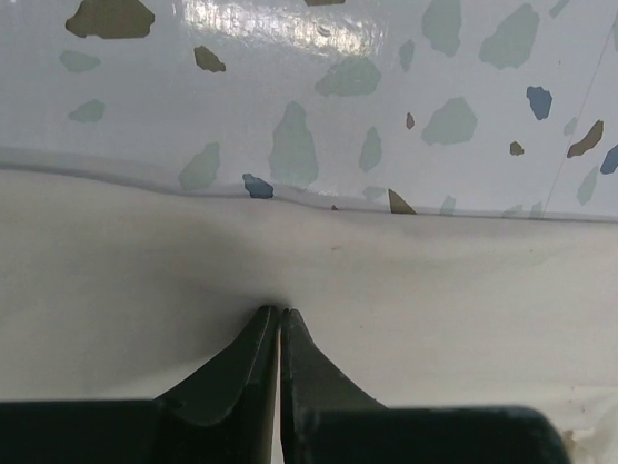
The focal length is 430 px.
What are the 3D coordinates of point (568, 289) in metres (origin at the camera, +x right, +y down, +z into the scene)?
(0.123, 0.027, 0.204)

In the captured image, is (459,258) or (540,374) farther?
(540,374)

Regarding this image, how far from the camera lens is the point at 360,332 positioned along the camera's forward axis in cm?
17.0

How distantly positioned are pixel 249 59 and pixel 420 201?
0.254 ft

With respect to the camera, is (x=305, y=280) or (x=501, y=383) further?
(x=501, y=383)

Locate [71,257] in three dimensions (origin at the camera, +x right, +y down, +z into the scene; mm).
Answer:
(-67, 7, 121)

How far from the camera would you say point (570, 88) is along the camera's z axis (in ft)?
0.533

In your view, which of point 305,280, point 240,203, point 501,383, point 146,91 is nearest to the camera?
point 146,91

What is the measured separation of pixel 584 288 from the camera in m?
0.207

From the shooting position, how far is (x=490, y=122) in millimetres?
155

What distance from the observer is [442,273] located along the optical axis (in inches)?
6.76

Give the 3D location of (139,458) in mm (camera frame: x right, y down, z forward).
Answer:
(-13, 17, 32)

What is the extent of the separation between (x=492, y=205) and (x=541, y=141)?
0.098 ft

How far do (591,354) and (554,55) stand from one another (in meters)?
0.160

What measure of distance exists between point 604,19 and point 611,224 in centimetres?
9.3

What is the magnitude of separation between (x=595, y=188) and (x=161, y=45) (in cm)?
18.4

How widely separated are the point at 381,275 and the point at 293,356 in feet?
0.238

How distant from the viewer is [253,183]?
131mm

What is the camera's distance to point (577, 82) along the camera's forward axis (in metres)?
0.163

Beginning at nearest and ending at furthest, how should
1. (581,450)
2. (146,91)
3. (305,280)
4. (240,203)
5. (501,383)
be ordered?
(146,91)
(240,203)
(305,280)
(501,383)
(581,450)

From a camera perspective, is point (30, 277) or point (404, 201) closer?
point (30, 277)

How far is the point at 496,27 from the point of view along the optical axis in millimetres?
141

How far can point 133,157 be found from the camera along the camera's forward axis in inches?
4.54
